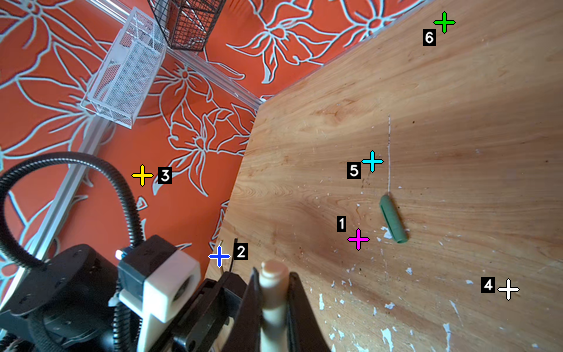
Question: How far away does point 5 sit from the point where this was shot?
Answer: Seen from the camera, point 5 lies at a depth of 12.3in.

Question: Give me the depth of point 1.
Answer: Along the camera's viewing axis, point 1 is 11.3in out.

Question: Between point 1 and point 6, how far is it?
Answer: The estimated distance from point 1 to point 6 is 12.9in.

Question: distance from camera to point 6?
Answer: Point 6 has a depth from the camera of 11.6in.

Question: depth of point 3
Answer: From the lens, point 3 is about 24.4in away.

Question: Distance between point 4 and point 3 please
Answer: The 3D distance between point 4 and point 3 comes to 30.3in.

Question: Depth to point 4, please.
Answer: Along the camera's viewing axis, point 4 is 6.6in out.

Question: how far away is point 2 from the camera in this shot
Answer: In camera coordinates, point 2 has a depth of 24.6in.

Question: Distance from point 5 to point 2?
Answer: The 3D distance between point 2 and point 5 comes to 20.8in.

